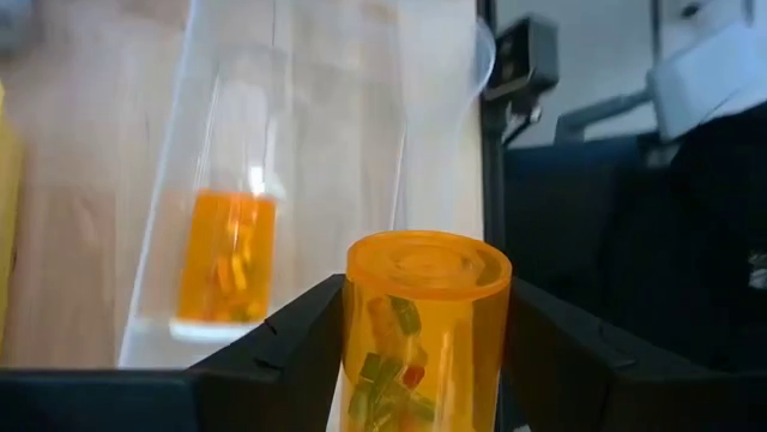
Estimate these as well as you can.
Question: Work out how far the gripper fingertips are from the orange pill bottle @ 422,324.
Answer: about 3.5 cm

